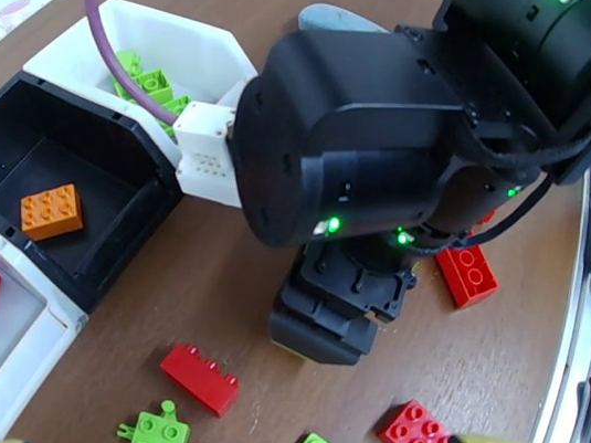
[request] What is the real-world size of the red lego seen at (x=198, y=376) at its longest (millimeters)? A rough figure will do. Leave out the unit.
[reply] 49
[request] To pick up the red lego seen at (x=198, y=376), how wide is it across (millimeters)? A rough figure will do. Leave out the unit.
[reply] 24
[request] From the camera, how far is the red lego seen at (x=198, y=376) (millimeters)? A rough figure will do. Leave out the unit.
[reply] 280
